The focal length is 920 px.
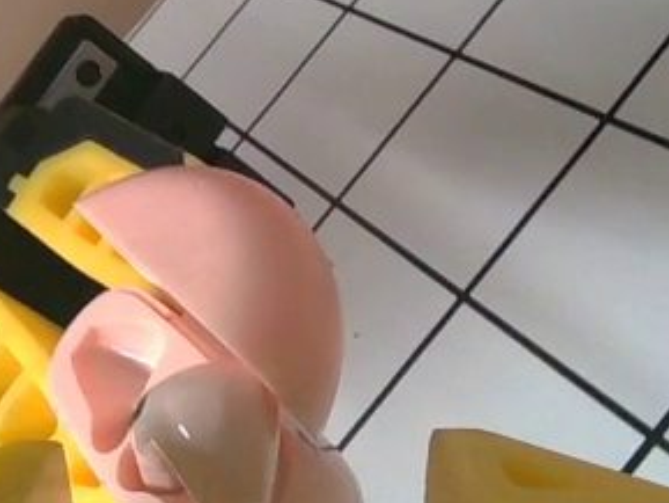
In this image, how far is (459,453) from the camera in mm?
86

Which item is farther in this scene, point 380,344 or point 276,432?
point 380,344

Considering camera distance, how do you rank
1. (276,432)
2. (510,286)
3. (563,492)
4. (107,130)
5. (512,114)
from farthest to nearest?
(512,114) → (510,286) → (107,130) → (276,432) → (563,492)

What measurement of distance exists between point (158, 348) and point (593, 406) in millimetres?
272

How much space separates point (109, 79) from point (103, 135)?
43 mm

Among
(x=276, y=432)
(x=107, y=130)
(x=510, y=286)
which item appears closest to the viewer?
(x=276, y=432)

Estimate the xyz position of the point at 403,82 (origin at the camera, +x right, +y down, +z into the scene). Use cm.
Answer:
(3.7, -9.2, 49.6)

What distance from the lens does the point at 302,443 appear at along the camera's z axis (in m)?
0.113

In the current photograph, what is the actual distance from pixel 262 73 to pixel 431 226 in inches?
7.48

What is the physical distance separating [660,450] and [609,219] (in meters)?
0.096

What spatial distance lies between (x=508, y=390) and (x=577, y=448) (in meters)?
0.036

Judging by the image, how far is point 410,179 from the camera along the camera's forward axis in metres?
0.461

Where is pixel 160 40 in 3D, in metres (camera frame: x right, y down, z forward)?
(-0.130, -0.158, 0.667)

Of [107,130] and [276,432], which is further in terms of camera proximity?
[107,130]

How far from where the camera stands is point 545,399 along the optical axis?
1.215 feet

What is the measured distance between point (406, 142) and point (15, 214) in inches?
12.87

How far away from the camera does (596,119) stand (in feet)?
1.364

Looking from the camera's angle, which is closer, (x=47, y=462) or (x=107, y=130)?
(x=47, y=462)

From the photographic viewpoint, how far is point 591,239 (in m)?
0.391

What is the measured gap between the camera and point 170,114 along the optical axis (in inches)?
8.16

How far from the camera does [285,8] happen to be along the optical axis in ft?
1.944

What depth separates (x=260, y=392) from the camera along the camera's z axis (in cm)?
10.7

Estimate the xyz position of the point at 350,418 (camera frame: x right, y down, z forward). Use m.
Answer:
(0.006, 0.072, 0.416)
